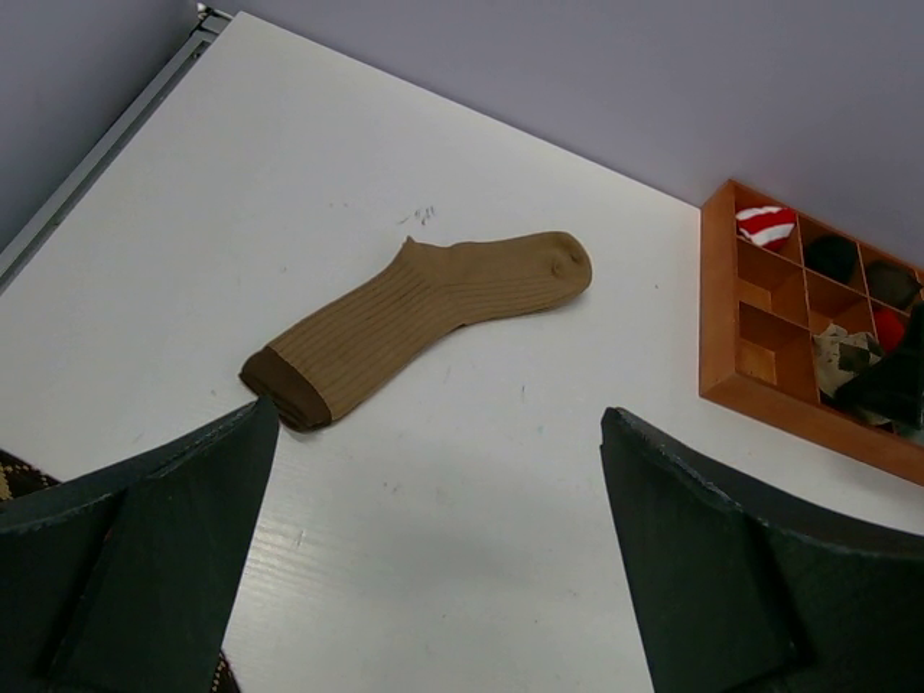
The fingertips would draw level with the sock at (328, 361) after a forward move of 17 cm.
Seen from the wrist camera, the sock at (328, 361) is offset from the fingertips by 9 cm to the left.
